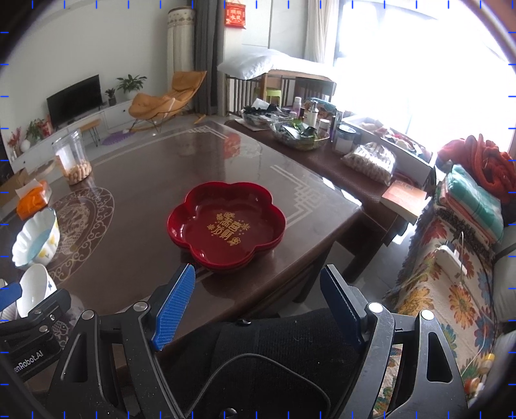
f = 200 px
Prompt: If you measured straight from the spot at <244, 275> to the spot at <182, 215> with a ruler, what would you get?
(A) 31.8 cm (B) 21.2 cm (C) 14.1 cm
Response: (C) 14.1 cm

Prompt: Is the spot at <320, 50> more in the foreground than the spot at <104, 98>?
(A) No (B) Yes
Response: (A) No

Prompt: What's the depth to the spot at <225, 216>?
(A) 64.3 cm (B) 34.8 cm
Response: (B) 34.8 cm

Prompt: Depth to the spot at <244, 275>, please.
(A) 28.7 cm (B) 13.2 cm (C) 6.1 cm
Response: (A) 28.7 cm

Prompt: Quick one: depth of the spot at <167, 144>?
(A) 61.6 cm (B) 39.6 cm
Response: (A) 61.6 cm

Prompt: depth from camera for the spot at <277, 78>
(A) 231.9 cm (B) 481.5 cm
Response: (A) 231.9 cm

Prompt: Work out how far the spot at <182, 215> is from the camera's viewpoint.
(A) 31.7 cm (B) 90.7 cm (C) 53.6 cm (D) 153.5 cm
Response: (A) 31.7 cm

